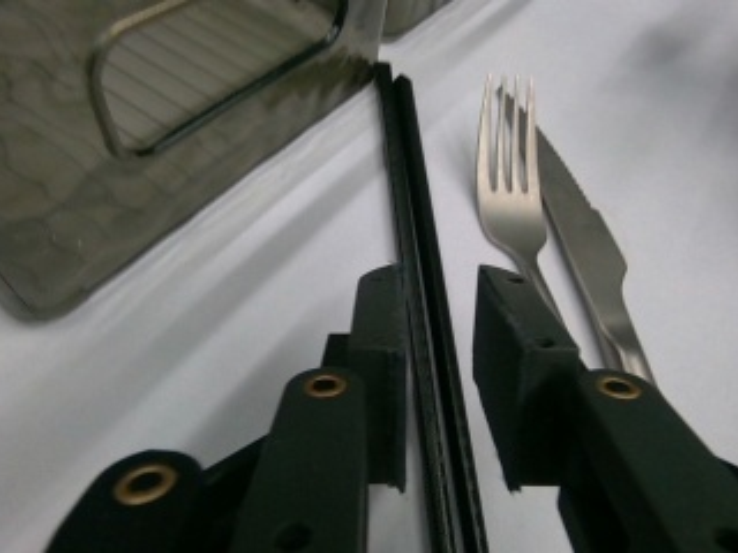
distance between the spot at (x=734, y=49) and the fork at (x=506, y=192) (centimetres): 20.8
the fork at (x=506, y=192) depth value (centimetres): 17.1
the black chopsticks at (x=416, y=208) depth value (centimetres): 16.0
